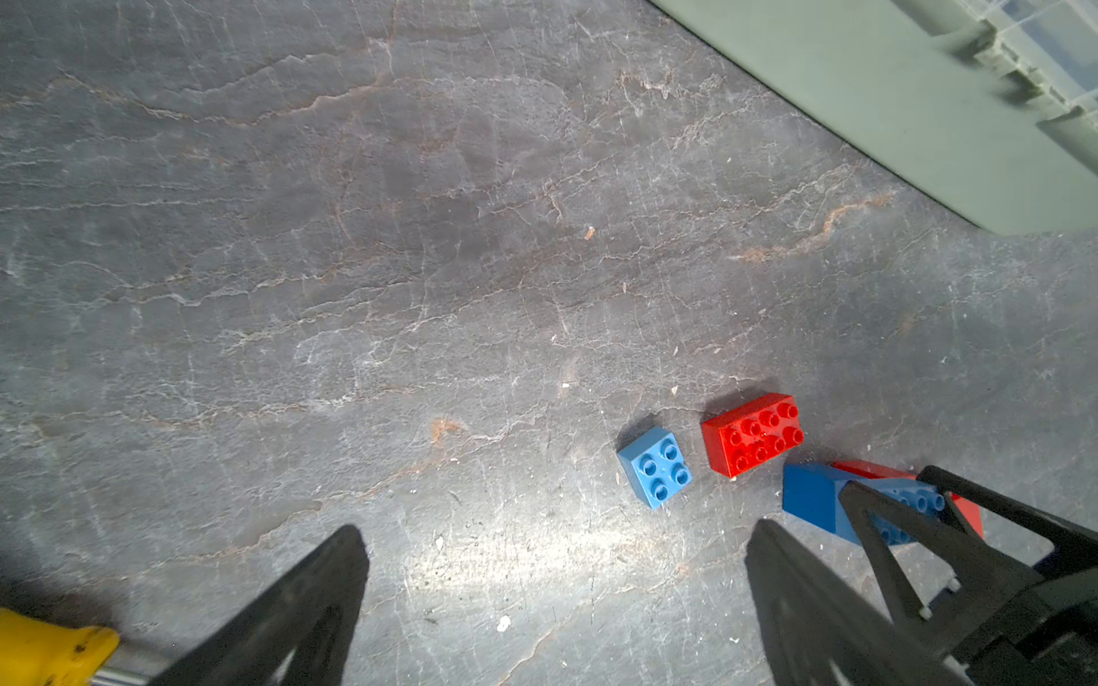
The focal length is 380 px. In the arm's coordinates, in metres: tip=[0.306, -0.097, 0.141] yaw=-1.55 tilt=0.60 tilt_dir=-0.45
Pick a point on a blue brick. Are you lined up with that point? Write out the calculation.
Blue brick: at (657, 473)
Going straight down, the gripper lands at: (485, 442)
Offset right in the image ~ 0.099 m
Offset up in the image ~ -0.019 m
Image right, in the arm's axes = (cos(yaw), sin(yaw)) = (cos(-1.55), sin(-1.55)) = (0.021, -1.000)
Image up, in the arm's axes = (-sin(yaw), cos(yaw)) = (1.000, 0.021)
Move = offset right * image right + offset up * image up = 0.099 * (0.021, -1.000) + (-0.019) * (1.000, 0.021) = (-0.017, -0.099) m
Goal = tip + move = (0.306, -0.097) + (-0.017, -0.099) = (0.289, -0.196) m
Distance to move = sqrt((-0.017)**2 + (-0.099)**2) = 0.100 m
Lined up (within 0.02 m)? 0.100 >= 0.02, so no
